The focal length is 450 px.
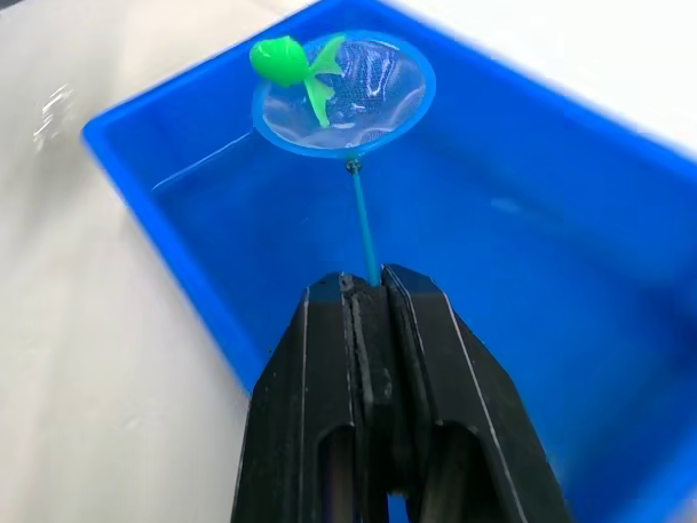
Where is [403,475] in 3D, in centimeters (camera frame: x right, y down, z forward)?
(0.8, 3.1, 6.4)

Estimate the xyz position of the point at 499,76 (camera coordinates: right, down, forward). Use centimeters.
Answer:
(7.3, -8.9, 21.3)

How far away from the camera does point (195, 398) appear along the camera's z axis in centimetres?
21.9

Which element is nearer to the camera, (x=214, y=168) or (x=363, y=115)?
(x=363, y=115)

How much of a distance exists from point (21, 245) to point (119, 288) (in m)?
0.096

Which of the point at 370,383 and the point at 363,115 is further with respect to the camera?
the point at 363,115

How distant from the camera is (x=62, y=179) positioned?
1.056ft

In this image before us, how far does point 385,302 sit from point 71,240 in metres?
0.280

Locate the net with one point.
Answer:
(346,93)

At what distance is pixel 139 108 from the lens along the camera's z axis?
0.243 meters

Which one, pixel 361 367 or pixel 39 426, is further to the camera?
pixel 39 426

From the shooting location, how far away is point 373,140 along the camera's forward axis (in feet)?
0.562

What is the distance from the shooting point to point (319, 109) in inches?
7.11

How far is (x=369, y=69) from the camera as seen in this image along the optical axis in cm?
17.8

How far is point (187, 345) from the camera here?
234mm

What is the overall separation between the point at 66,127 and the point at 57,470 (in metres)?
0.272

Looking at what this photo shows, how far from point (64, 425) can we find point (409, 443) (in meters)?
0.225

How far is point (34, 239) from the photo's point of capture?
0.963 feet
